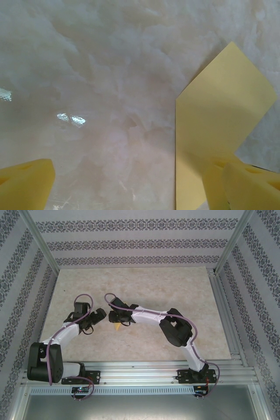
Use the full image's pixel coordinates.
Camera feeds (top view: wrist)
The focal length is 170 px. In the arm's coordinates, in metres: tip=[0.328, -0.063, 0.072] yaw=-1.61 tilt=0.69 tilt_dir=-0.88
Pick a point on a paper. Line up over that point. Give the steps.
Paper: at (218, 118)
Going straight down, the gripper lands at: (100, 145)
Offset right in the image ≈ 0.152 m
Offset up in the image ≈ 0.018 m
Image right, in the arm's axes = (cos(yaw), sin(yaw)) = (cos(-1.61), sin(-1.61)) = (-0.039, -0.999)
Image up, in the arm's axes = (-sin(yaw), cos(yaw)) = (0.999, -0.039)
Move = offset right * image right + offset up * image up = 0.152 * (-0.039, -0.999) + 0.018 * (0.999, -0.039) = (0.012, -0.153) m
Goal = tip + move = (0.328, -0.063) + (0.012, -0.153) = (0.340, -0.216) m
Length of the move = sqrt(0.012^2 + (-0.153)^2) = 0.153 m
Already lined up (within 0.02 m)? 0.153 >= 0.02, so no
